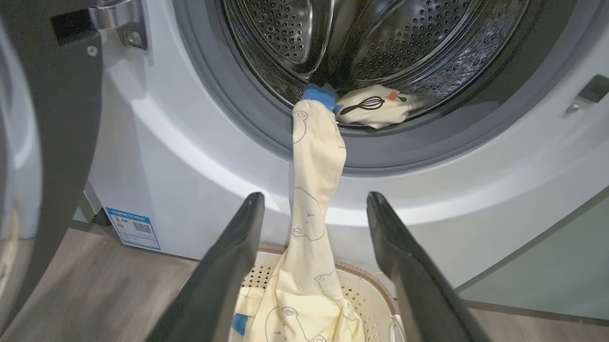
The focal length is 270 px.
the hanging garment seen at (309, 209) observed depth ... 31 cm.
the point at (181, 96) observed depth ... 26 cm.
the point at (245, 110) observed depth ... 27 cm.
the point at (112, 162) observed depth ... 32 cm.
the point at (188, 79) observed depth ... 25 cm.
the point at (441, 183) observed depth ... 30 cm.
